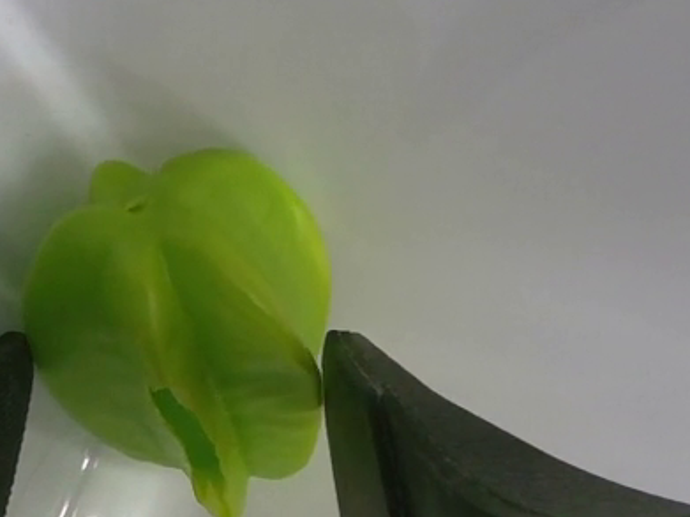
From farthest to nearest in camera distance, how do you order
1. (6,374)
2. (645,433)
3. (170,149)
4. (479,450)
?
1. (645,433)
2. (170,149)
3. (6,374)
4. (479,450)

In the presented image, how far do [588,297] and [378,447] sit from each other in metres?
0.083

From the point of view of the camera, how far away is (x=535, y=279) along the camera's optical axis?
17.0 centimetres

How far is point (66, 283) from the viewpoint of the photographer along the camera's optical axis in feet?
0.411

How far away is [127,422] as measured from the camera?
0.448 feet

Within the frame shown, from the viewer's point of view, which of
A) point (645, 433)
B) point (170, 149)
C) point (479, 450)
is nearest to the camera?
point (479, 450)

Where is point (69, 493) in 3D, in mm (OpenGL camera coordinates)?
(-62, -53, -163)

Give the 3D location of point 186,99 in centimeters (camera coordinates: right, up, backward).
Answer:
(-3.0, 3.0, -14.0)

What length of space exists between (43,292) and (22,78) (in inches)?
1.50

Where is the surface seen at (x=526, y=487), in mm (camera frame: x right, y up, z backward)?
(17, -22, -78)

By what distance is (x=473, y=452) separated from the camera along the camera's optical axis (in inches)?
3.52

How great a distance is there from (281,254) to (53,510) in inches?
3.07

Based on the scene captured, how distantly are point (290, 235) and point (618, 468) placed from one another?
94mm

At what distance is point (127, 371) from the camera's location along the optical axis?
4.95 inches

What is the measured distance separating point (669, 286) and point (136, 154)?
0.111 metres

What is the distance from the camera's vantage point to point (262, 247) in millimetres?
138

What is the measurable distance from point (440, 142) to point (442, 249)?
2.5 cm

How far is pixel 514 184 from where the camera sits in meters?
0.161

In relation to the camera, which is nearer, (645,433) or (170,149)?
(170,149)

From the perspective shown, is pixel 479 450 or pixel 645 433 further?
pixel 645 433

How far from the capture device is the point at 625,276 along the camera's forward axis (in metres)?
0.168

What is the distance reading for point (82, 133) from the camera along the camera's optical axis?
141mm
